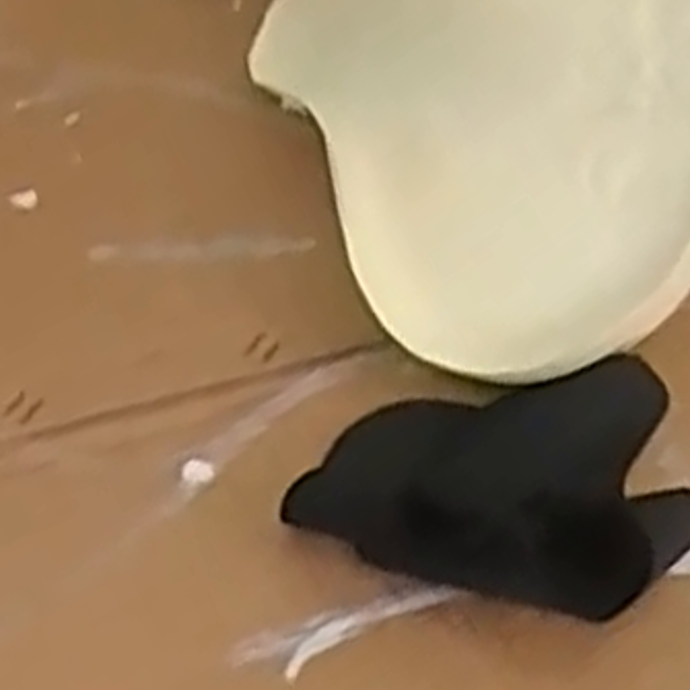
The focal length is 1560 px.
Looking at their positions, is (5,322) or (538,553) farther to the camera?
(5,322)

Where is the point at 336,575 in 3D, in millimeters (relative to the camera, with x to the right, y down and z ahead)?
(-3, 91, 622)

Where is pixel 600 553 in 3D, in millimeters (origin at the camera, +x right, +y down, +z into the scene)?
(96, 78, 589)

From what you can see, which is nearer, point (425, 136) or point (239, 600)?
point (239, 600)

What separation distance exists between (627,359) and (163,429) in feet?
0.65

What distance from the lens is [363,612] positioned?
2.019 feet

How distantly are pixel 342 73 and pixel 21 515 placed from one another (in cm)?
24.3

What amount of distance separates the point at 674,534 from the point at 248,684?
172 mm

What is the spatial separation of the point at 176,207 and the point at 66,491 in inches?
5.84

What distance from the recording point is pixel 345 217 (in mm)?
680

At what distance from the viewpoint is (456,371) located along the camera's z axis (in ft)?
2.16

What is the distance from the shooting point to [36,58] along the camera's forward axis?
787 mm

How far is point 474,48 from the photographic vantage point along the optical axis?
68.6 cm

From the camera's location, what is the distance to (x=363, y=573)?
622 millimetres

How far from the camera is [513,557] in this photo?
1.939 feet

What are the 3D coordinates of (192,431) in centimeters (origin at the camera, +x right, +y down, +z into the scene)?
(-6.5, 3.7, 66.7)

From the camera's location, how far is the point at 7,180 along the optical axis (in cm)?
73.7

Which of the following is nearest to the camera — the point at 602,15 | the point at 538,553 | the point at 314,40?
the point at 538,553

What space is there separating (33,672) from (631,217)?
29.8cm

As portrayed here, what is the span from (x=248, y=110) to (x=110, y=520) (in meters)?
0.22

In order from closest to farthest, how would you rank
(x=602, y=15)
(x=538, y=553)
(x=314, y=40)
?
(x=538, y=553), (x=602, y=15), (x=314, y=40)

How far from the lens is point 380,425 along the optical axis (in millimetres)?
653

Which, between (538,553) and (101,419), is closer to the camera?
(538,553)
